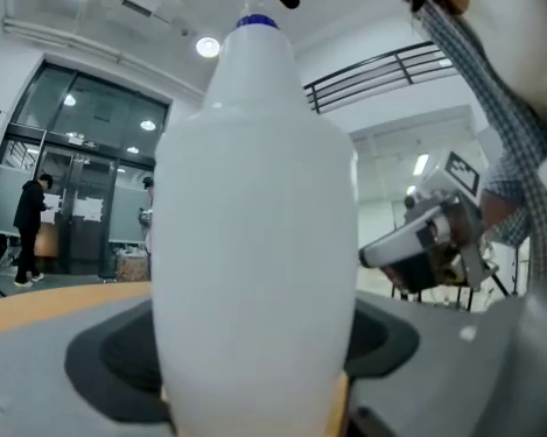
[INFO] bottle in view: yes
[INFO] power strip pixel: not in this picture
